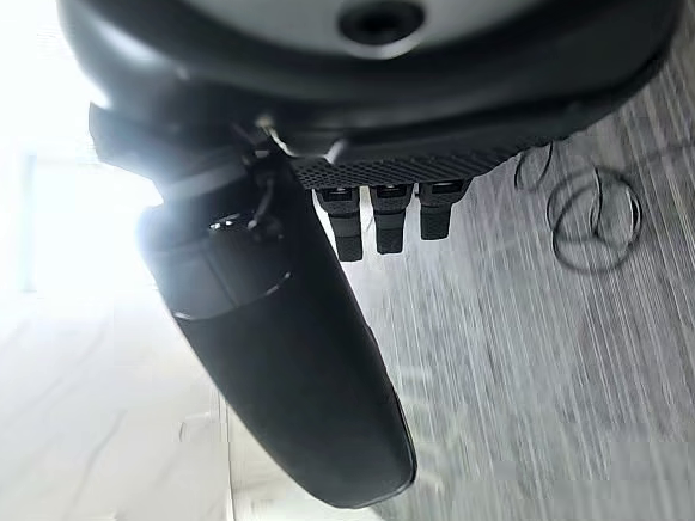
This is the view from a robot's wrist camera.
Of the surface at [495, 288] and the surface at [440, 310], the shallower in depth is the surface at [495, 288].
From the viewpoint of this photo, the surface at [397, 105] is 5.5 centimeters away.
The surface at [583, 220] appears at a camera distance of 79.8 centimeters.
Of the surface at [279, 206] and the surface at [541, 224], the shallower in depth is the surface at [279, 206].
